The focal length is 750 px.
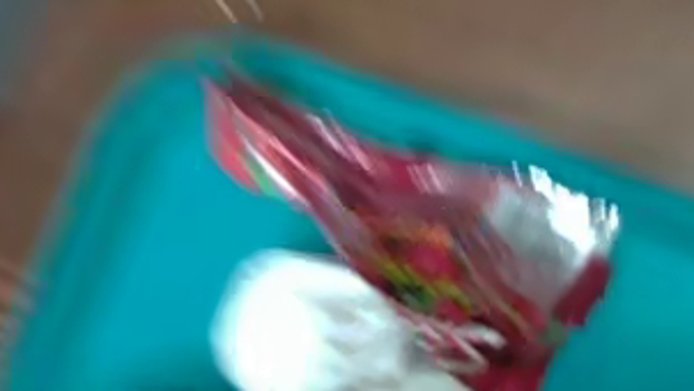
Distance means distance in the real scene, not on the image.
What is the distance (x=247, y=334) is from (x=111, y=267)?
0.07 metres

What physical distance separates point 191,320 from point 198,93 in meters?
0.08

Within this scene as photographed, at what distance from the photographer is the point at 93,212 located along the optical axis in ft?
0.87

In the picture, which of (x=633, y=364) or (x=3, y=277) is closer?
(x=633, y=364)

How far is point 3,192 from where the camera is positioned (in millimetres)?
288

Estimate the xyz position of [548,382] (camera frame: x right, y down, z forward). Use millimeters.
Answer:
(61, 57, 220)

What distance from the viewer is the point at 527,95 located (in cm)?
23.2

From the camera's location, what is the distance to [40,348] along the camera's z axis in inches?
10.57

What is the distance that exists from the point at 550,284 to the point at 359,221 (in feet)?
0.18

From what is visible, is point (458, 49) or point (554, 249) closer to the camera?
point (554, 249)

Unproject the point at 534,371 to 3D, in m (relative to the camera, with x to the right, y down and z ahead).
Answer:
(0.047, 0.044, 0.183)

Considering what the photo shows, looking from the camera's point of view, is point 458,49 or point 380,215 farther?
point 458,49

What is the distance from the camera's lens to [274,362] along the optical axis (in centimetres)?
21.4

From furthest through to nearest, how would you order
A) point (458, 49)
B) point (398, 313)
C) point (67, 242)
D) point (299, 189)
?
point (67, 242) > point (458, 49) > point (299, 189) > point (398, 313)

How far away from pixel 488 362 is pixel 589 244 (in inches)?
2.05

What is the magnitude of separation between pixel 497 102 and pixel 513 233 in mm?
47

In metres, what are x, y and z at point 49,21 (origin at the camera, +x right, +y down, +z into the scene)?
(-0.105, -0.063, 0.290)

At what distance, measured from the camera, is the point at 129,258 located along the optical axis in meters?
0.27

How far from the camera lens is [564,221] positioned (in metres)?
0.21

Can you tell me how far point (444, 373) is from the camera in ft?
0.65

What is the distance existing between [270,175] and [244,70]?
0.04 metres

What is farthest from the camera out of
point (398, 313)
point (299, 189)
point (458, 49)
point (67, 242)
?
point (67, 242)

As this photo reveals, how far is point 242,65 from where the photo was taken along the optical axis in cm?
24.8
